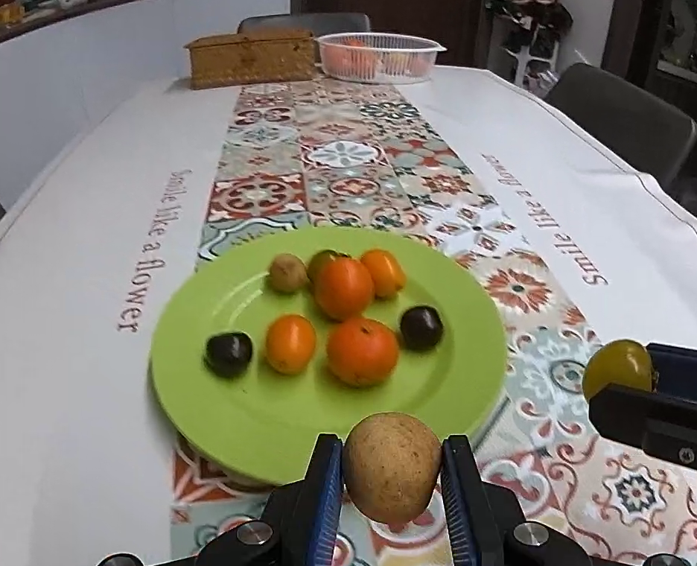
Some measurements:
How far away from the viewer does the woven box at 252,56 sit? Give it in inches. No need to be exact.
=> 32
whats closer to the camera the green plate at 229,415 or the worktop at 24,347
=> green plate
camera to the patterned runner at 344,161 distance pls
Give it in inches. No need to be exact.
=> 21
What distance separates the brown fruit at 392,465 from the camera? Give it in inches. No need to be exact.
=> 4
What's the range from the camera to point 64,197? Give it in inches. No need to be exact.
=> 19
